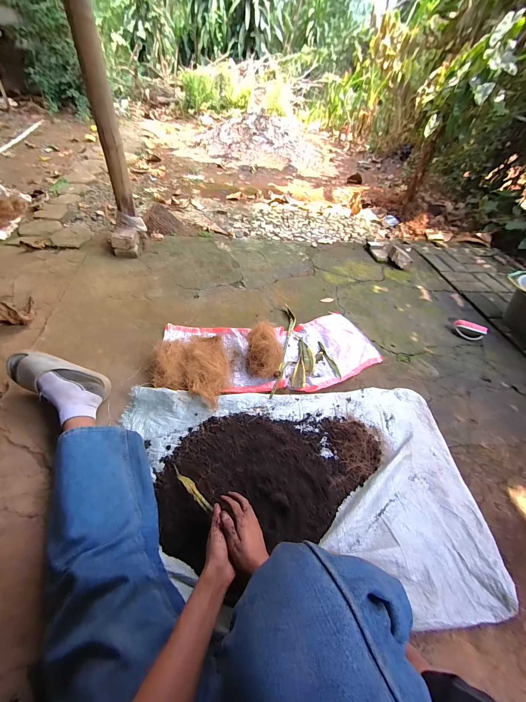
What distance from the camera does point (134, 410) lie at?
2.623ft

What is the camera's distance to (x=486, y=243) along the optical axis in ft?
7.018

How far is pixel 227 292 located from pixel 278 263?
42.3 centimetres

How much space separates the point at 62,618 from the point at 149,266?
130.6cm

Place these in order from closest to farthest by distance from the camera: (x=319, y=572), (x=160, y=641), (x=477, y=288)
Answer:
(x=319, y=572) < (x=160, y=641) < (x=477, y=288)

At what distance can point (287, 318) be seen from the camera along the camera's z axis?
1182mm

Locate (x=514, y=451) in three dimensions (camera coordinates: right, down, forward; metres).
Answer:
(0.759, 0.304, 0.843)

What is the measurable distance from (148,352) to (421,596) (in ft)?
3.129

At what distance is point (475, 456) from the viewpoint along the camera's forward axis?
822 mm

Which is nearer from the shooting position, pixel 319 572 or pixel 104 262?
pixel 319 572

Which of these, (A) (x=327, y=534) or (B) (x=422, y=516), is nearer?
(A) (x=327, y=534)

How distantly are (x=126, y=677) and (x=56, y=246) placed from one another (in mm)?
1669

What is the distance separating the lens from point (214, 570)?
18.68 inches

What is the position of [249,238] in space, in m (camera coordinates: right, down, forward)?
(-0.088, -0.709, 1.767)

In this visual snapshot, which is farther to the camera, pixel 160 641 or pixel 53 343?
pixel 53 343

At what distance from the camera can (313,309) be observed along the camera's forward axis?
4.105 feet

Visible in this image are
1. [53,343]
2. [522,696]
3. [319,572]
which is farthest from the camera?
[53,343]

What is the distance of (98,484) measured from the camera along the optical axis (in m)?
0.595

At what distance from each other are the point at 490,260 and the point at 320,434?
2106 mm

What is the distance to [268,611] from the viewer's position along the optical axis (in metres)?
0.188

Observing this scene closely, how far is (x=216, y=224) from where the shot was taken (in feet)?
6.261

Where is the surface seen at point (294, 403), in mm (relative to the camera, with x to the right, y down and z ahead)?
(97, 165, 870)

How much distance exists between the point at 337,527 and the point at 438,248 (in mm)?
2048
